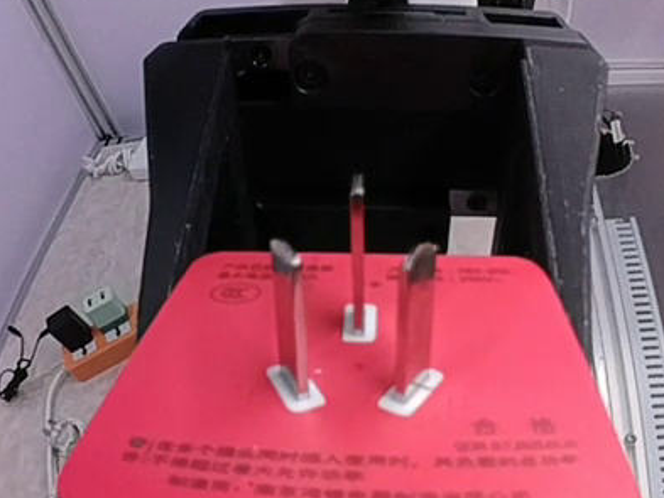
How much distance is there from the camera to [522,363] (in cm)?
6.4

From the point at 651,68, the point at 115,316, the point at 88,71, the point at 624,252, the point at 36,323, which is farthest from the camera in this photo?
the point at 88,71

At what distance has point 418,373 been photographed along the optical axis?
2.42 inches

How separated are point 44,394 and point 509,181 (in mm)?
713

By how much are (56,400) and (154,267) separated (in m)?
0.667

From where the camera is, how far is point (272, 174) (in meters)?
0.146

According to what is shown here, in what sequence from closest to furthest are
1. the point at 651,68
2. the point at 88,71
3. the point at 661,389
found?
the point at 661,389 → the point at 651,68 → the point at 88,71

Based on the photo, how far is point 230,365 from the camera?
66 millimetres

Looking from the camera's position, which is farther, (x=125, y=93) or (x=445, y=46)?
(x=125, y=93)

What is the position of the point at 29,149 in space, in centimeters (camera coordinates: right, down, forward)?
(-49.0, -16.3, 87.7)

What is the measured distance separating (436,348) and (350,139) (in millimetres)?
81

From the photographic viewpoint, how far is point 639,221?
64.9 cm

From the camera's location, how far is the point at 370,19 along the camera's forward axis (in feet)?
0.428

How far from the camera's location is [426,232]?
152 millimetres

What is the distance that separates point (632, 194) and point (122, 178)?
2.516 ft

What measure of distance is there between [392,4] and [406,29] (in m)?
0.023

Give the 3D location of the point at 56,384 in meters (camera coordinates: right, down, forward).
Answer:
(-0.346, 0.168, 0.683)

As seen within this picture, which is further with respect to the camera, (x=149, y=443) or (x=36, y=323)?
(x=36, y=323)

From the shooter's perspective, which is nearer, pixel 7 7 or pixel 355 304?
pixel 355 304

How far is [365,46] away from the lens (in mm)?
124

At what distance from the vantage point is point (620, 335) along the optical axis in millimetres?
561

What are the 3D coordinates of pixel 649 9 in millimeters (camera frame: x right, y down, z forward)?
(479, -365, 767)

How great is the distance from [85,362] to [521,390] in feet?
2.279
